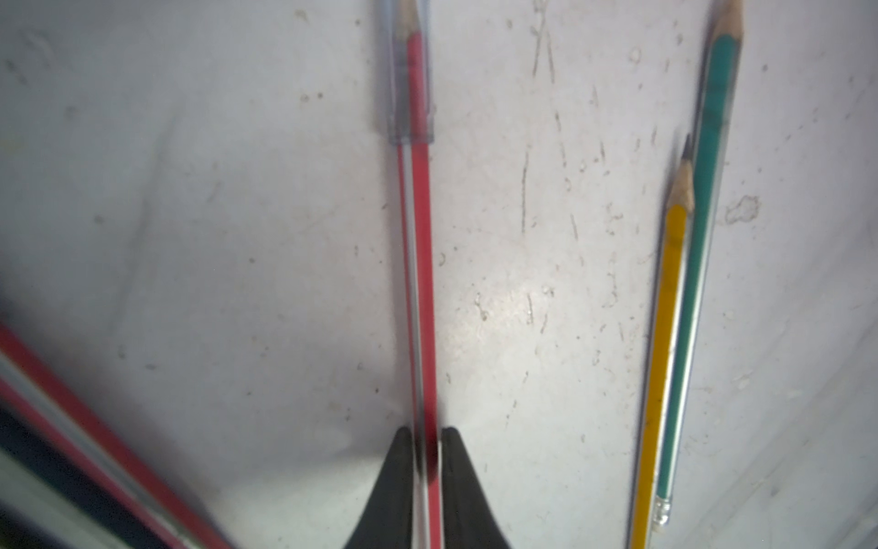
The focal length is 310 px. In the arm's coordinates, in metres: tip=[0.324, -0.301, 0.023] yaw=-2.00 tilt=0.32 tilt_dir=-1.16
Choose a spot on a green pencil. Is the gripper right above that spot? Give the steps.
Green pencil: at (697, 284)
Where the gripper would land: (433, 445)
Error right in the picture: about 0.089 m
Error up in the picture: about 0.043 m
Picture right, in the arm's axes = (cos(yaw), sin(yaw)) = (cos(-2.00), sin(-2.00)) = (-0.416, -0.909)
Picture up, in the arm's axes = (-sin(yaw), cos(yaw)) = (0.909, -0.416)
Move = error right * picture right + error up * picture up = 0.089 * (-0.416, -0.909) + 0.043 * (0.909, -0.416) = (0.002, -0.099) m
Target = tip + move = (0.324, -0.301) + (0.002, -0.099) = (0.326, -0.400) m
Distance to move = sqrt(0.002^2 + (-0.099)^2) = 0.099 m
Lined up (within 0.02 m)? 0.099 >= 0.02, so no
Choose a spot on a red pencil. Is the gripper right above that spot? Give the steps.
Red pencil: at (420, 284)
Where the gripper would land: (433, 445)
Error right in the picture: about -0.004 m
Error up in the picture: about 0.049 m
Picture right, in the arm's axes = (cos(yaw), sin(yaw)) = (cos(-2.00), sin(-2.00)) = (-0.416, -0.909)
Picture up, in the arm's axes = (-sin(yaw), cos(yaw)) = (0.909, -0.416)
Move = error right * picture right + error up * picture up = -0.004 * (-0.416, -0.909) + 0.049 * (0.909, -0.416) = (0.046, -0.017) m
Target = tip + move = (0.324, -0.301) + (0.046, -0.017) = (0.370, -0.318) m
Distance to move = sqrt(0.046^2 + (-0.017)^2) = 0.049 m
Lined up (within 0.02 m)? 0.049 >= 0.02, so no
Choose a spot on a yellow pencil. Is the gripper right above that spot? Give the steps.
Yellow pencil: at (666, 332)
Where the gripper would land: (433, 445)
Error right in the picture: about 0.084 m
Error up in the picture: about 0.026 m
Picture right, in the arm's axes = (cos(yaw), sin(yaw)) = (cos(-2.00), sin(-2.00)) = (-0.416, -0.909)
Picture up, in the arm's axes = (-sin(yaw), cos(yaw)) = (0.909, -0.416)
Move = error right * picture right + error up * picture up = 0.084 * (-0.416, -0.909) + 0.026 * (0.909, -0.416) = (-0.011, -0.087) m
Target = tip + move = (0.324, -0.301) + (-0.011, -0.087) = (0.313, -0.388) m
Distance to move = sqrt((-0.011)^2 + (-0.087)^2) = 0.088 m
Lined up (within 0.02 m)? 0.088 >= 0.02, so no
